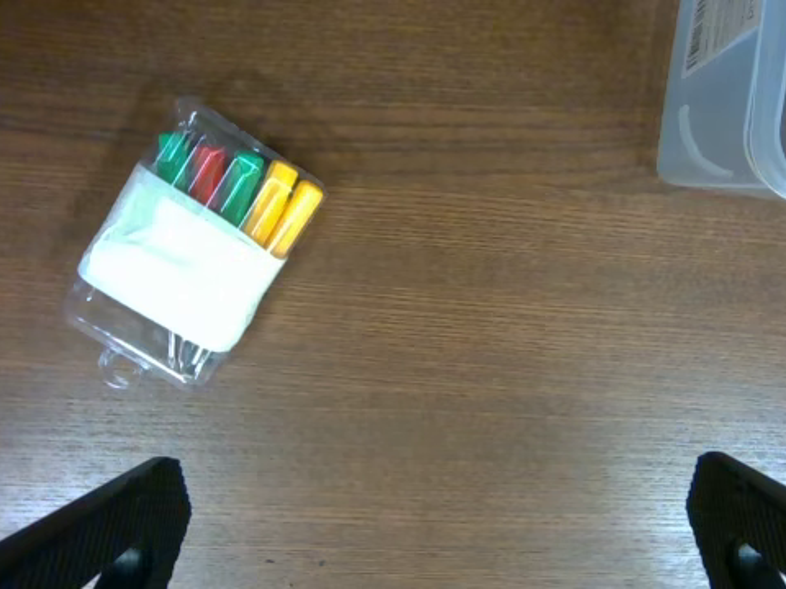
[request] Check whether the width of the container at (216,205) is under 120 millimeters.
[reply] yes
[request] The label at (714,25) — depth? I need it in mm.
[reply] 201
